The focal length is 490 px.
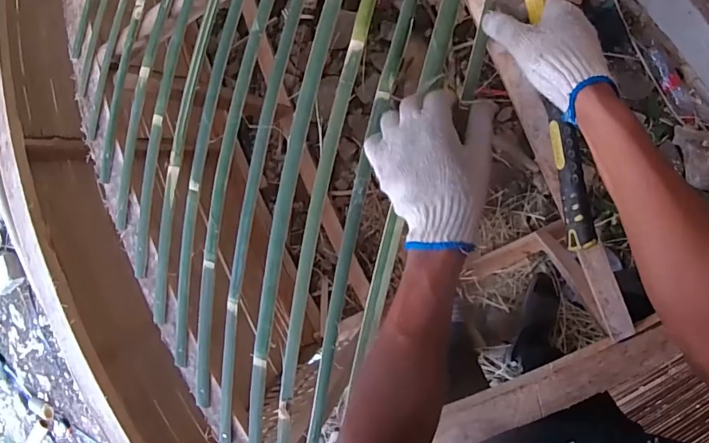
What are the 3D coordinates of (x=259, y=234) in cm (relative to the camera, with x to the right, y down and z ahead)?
(-28.4, 4.0, 144.4)

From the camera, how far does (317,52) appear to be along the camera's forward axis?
0.492 m

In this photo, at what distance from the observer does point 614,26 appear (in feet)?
3.576

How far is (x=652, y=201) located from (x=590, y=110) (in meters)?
0.089

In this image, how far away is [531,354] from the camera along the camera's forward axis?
3.844 feet

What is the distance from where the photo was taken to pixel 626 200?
13.24 inches

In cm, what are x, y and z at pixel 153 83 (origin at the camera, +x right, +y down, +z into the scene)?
(-25.6, -16.1, 55.4)

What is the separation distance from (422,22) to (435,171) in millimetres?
962

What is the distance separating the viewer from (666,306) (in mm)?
306

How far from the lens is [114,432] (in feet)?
2.107

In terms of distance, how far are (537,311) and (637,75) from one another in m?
0.689

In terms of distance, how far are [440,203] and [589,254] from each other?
171 millimetres

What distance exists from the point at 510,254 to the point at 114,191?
3.166ft

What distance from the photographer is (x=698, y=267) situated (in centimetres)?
28.2

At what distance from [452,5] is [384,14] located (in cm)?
86.1

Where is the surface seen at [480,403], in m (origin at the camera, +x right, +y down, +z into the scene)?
(0.128, 0.199, 0.497)

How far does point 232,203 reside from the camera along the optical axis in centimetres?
156.5

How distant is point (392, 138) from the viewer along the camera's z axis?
446 millimetres
